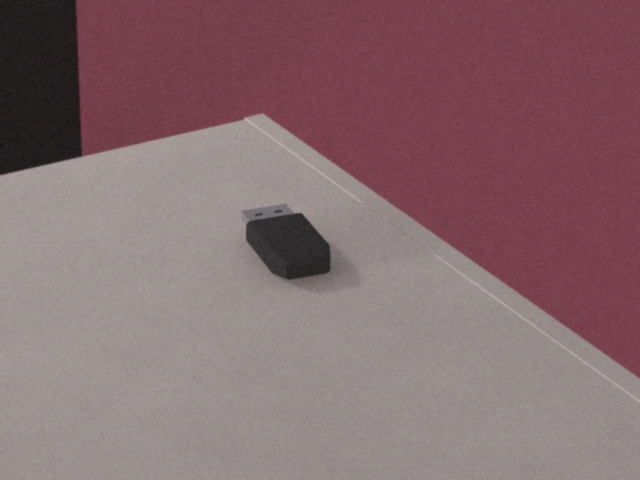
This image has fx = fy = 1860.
(1) Could you estimate how far the plug @ (x=286, y=242) is from the camera?
[A] 528 millimetres [B] 1064 millimetres
Solution: A
(2) Figure out whether the surface at (x=71, y=414) or the surface at (x=49, y=126) is nearer the camera.
[A] the surface at (x=49, y=126) [B] the surface at (x=71, y=414)
Solution: B
(3) What is the direct line distance between the plug @ (x=286, y=242) and the surface at (x=530, y=474)?
[A] 189 millimetres [B] 118 millimetres
Solution: B
